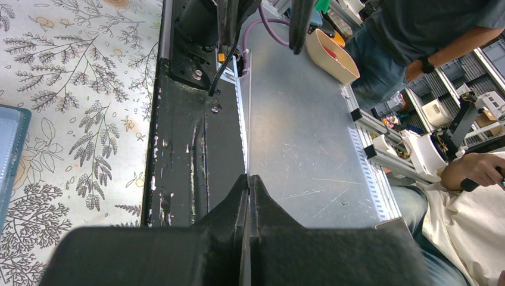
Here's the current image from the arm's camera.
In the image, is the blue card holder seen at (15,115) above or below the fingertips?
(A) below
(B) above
B
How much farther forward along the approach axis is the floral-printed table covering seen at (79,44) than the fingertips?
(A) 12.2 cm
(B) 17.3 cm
B
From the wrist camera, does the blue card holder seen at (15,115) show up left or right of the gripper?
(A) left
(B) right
A
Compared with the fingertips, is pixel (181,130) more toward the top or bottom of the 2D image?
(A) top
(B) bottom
A
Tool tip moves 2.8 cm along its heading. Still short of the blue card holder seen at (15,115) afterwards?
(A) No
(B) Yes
B
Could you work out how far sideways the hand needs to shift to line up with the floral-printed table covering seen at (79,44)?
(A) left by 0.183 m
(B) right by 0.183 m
A
